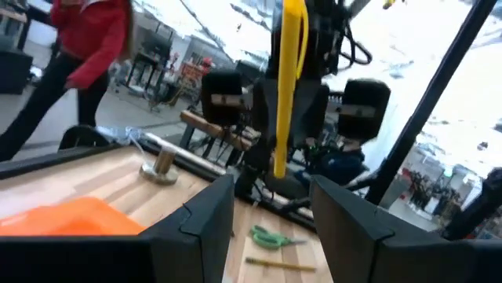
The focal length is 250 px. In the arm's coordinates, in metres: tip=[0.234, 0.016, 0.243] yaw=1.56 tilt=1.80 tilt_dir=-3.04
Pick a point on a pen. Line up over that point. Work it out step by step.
Pen: at (252, 260)
Where the gripper would land: below the picture
Gap right in the picture ~ 0.092 m
Gap up in the picture ~ 0.364 m
Picture right, in the arm's axes = (cos(yaw), sin(yaw)) = (cos(1.56), sin(1.56)) = (0.011, 1.000)
Picture up, in the arm's axes = (-sin(yaw), cos(yaw)) = (-1.000, 0.011)
Move = gap right * picture right + gap up * picture up = 0.092 * (0.011, 1.000) + 0.364 * (-1.000, 0.011) = (-0.363, 0.096) m
Goal = tip + move = (0.234, 0.016) + (-0.363, 0.096) = (-0.129, 0.112) m
Distance to move = sqrt((-0.363)**2 + 0.096**2) = 0.375 m
Lined up before the move (within 0.02 m)? 0.375 >= 0.02, so no
